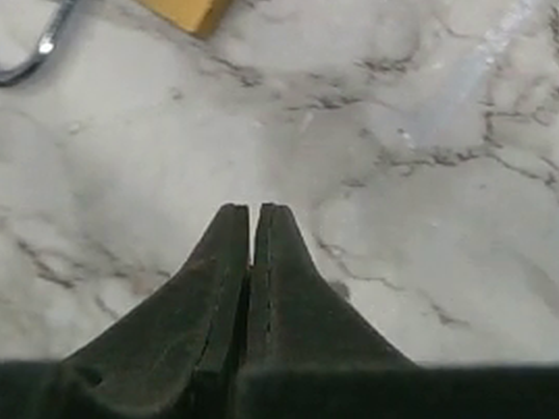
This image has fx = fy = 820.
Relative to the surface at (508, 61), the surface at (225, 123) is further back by 4 cm.
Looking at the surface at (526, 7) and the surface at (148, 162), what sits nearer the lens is the surface at (526, 7).
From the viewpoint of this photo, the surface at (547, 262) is 23 cm away.
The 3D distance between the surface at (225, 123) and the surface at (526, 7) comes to 10 cm.
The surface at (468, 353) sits 24 cm from the camera.
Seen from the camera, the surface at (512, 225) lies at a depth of 23 cm.
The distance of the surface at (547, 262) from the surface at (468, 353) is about 3 cm.
